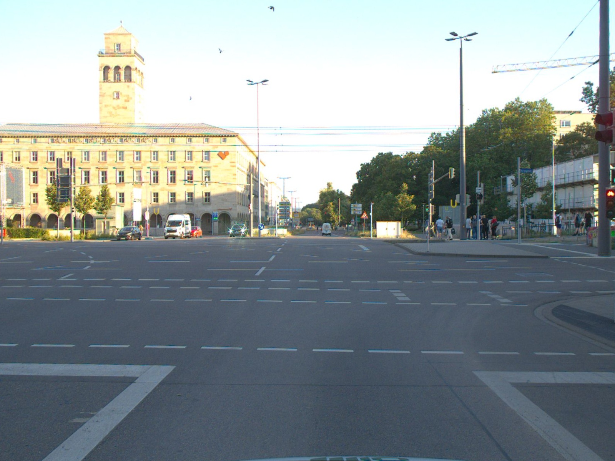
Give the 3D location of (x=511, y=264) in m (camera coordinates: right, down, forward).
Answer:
(6.89, 1.09, 20.77)

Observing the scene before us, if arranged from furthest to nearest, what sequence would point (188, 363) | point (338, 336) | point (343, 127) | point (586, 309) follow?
point (343, 127) → point (586, 309) → point (338, 336) → point (188, 363)

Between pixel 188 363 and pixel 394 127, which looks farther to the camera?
pixel 394 127

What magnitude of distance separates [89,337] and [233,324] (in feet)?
6.86

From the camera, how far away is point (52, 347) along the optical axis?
25.5 feet

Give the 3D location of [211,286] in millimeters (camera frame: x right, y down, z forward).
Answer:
(-2291, 1269, 14851)

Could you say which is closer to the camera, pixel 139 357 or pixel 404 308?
pixel 139 357

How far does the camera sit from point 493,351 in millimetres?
7732

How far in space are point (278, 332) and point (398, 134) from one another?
103 feet

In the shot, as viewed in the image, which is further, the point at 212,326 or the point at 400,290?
the point at 400,290

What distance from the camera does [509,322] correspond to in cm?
992

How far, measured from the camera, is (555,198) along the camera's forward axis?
230ft

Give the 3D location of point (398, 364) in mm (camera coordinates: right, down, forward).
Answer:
(1027, 1448, 6993)

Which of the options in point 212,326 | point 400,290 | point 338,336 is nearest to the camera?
point 338,336

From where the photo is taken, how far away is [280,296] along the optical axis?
13.0 meters

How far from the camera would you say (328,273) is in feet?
60.1

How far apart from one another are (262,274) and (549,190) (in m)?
60.5

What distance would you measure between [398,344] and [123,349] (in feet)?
11.4

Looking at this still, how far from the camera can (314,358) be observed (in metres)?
7.33

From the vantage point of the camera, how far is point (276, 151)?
38.6 m

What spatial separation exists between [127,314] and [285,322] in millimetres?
2745

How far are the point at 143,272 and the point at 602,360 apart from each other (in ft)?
46.4

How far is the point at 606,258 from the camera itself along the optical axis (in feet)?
73.9
